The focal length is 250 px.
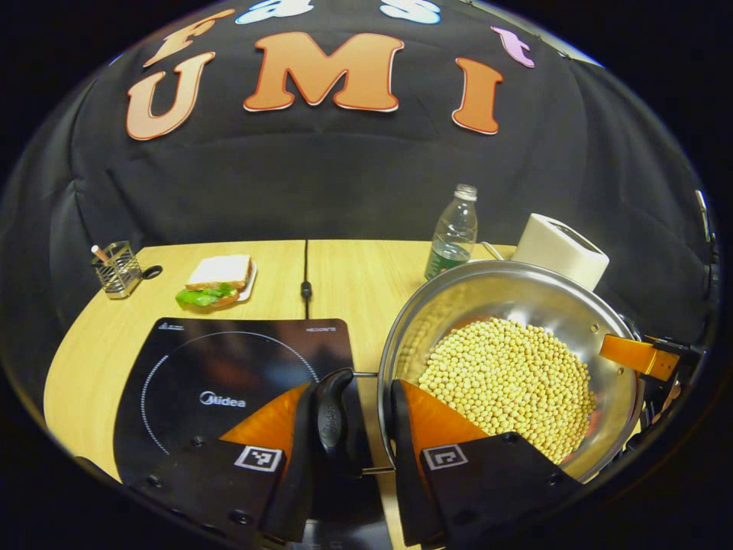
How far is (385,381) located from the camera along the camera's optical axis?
132 mm

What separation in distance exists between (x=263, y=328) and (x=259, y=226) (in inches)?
16.61

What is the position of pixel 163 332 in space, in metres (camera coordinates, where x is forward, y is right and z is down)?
(0.230, -0.266, 0.087)

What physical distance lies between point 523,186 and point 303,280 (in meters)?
0.649

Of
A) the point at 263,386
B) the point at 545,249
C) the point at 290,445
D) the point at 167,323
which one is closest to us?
the point at 290,445

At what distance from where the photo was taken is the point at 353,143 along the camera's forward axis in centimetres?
49.9

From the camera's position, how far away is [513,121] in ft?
1.536

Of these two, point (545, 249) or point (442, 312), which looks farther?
point (545, 249)

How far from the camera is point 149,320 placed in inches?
11.59

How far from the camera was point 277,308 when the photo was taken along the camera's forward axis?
372mm

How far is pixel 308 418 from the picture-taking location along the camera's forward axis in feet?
0.317

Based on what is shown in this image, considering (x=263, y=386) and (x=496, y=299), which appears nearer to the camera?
(x=263, y=386)

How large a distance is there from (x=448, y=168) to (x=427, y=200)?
117 millimetres

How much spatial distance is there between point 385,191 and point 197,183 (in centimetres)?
49.7

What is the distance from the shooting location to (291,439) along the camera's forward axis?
77 mm

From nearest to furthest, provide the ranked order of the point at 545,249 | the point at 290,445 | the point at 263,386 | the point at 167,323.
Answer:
the point at 290,445 → the point at 263,386 → the point at 167,323 → the point at 545,249

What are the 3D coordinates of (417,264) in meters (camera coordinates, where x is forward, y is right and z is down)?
(0.541, 0.115, -0.026)

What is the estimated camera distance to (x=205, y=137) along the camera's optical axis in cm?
40.4

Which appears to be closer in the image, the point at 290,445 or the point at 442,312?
the point at 290,445

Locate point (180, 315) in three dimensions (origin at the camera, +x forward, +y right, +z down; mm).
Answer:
(323, -316, 78)

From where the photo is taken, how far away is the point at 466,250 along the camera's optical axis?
1.044 ft

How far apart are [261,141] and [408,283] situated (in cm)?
49.3

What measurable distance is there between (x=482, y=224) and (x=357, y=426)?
2.121ft
